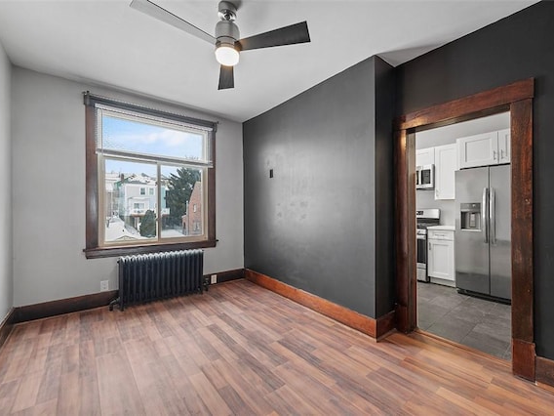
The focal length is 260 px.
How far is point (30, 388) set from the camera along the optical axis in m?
1.89

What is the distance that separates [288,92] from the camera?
134 inches

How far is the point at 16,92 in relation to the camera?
2935 mm

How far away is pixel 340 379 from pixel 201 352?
1198 mm

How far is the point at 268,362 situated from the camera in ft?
6.94

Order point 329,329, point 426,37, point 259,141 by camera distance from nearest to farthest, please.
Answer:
point 426,37, point 329,329, point 259,141

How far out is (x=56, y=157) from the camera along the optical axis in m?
3.12

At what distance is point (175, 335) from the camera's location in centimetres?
261

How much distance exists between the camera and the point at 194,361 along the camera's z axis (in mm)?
2155

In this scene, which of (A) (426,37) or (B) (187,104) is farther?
(B) (187,104)

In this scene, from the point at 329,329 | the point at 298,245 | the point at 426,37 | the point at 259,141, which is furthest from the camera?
the point at 259,141

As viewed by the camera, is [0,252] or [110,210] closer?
[0,252]

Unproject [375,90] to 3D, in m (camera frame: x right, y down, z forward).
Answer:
(0.96, -1.15, 2.51)

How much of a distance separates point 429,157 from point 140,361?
16.9 ft

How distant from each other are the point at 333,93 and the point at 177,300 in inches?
131

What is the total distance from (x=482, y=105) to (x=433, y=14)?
0.81m

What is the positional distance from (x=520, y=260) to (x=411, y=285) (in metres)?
0.96

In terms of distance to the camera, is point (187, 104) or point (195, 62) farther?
point (187, 104)

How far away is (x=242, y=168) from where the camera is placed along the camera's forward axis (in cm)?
466

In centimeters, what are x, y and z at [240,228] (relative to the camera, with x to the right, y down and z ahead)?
(-64, 36, 464)

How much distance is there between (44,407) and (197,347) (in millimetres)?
1010

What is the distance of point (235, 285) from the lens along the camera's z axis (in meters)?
4.20

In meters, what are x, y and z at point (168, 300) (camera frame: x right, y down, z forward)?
(-1.48, 1.26, 3.61)
